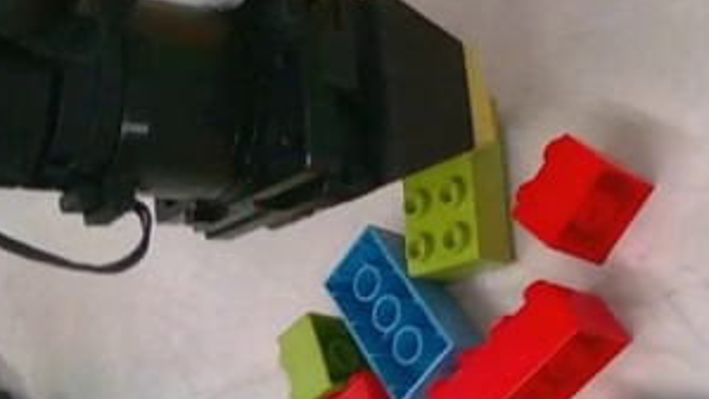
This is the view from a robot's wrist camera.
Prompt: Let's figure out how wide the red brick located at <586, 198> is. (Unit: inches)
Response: Probably around 1.4 in.

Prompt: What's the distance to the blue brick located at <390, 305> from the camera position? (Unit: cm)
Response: Approximately 33.8 cm.

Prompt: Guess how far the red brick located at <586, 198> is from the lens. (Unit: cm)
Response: Somewhere near 28.0 cm.

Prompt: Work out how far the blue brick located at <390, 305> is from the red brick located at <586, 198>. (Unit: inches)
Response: Roughly 3.6 in.

